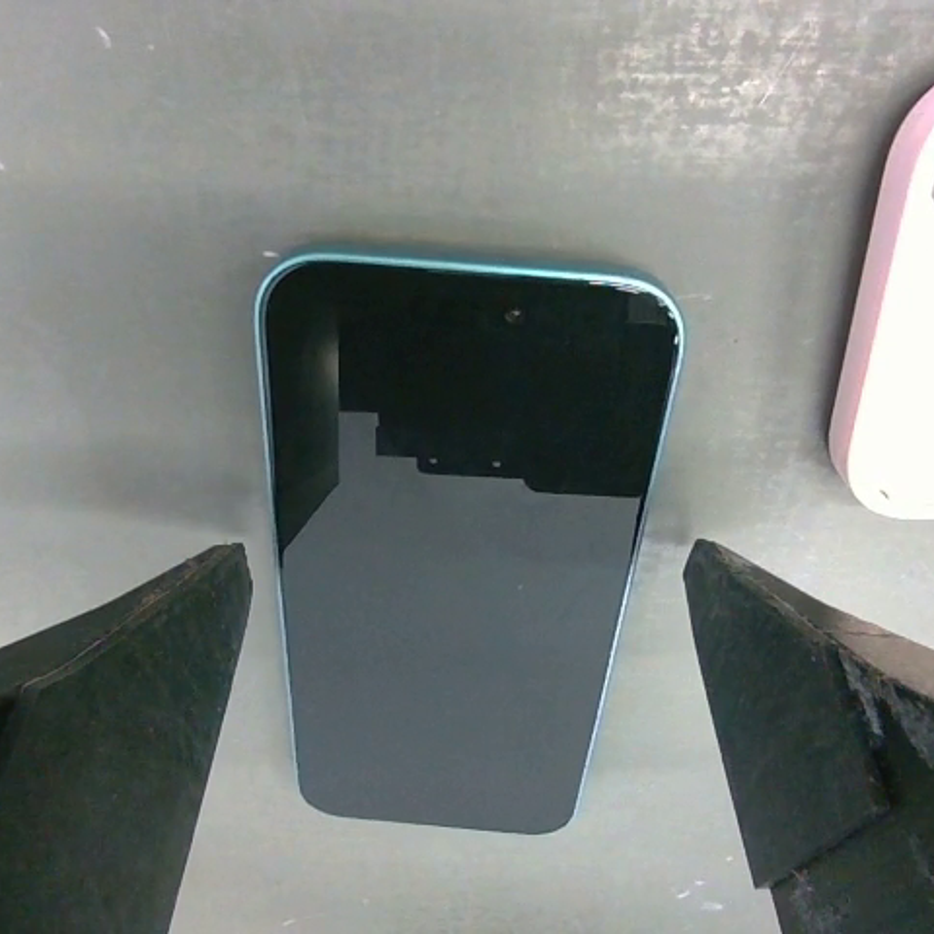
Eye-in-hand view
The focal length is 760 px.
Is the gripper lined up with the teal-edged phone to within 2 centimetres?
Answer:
Yes.
